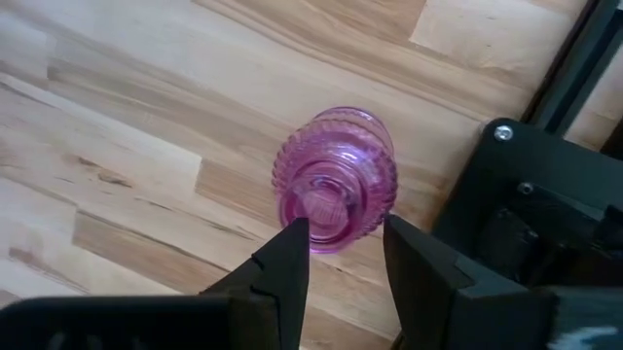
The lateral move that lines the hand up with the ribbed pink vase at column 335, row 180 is 4mm left.
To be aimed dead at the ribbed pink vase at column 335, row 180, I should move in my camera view up.
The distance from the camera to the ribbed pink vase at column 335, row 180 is 123mm.
